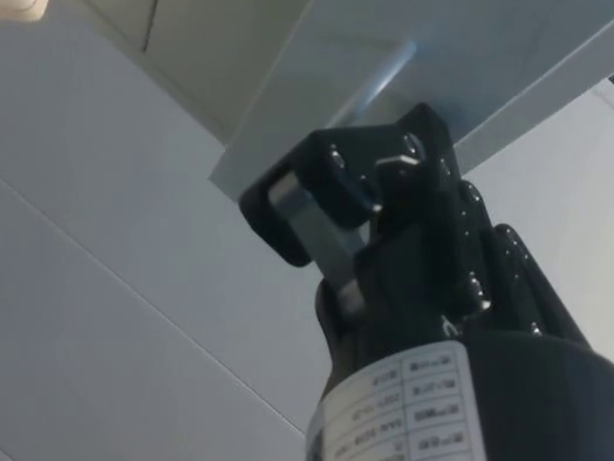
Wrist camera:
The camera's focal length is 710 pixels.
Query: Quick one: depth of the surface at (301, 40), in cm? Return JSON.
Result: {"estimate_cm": 26.2}
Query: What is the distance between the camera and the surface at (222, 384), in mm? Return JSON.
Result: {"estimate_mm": 1305}
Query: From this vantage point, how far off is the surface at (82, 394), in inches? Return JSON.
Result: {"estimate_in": 52.0}
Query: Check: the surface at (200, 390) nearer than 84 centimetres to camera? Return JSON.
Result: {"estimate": false}
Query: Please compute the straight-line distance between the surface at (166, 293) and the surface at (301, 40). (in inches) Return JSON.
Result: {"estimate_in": 42.3}
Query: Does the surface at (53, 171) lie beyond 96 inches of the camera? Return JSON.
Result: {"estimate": false}
